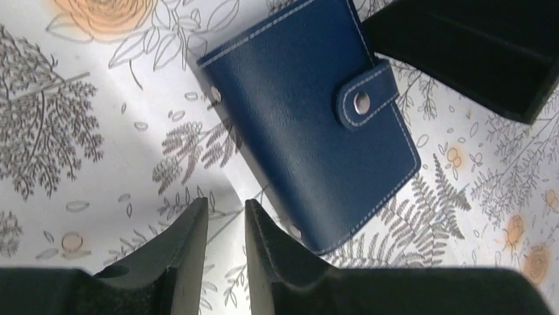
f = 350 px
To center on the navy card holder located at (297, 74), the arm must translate right.
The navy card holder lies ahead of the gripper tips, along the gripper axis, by 1.6 in.
